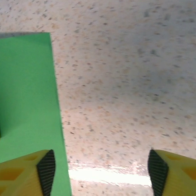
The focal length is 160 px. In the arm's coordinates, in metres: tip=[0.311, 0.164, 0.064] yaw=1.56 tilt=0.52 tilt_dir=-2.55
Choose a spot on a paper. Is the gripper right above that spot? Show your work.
Paper: at (17, 88)
Spot straight below the gripper: (120, 133)
Offset right in the picture ~ -0.113 m
Offset up in the picture ~ 0.043 m
Picture right, in the arm's axes = (cos(yaw), sin(yaw)) = (cos(1.56), sin(1.56)) = (0.011, 1.000)
Picture up, in the arm's axes = (-sin(yaw), cos(yaw)) = (-1.000, 0.011)
Move = offset right * picture right + offset up * picture up = -0.113 * (0.011, 1.000) + 0.043 * (-1.000, 0.011) = (-0.044, -0.113) m
Goal = tip + move = (0.311, 0.164) + (-0.044, -0.113) = (0.267, 0.051) m
Distance to move = sqrt((-0.044)**2 + (-0.113)**2) = 0.121 m
Lined up (within 0.02 m)? 0.121 >= 0.02, so no
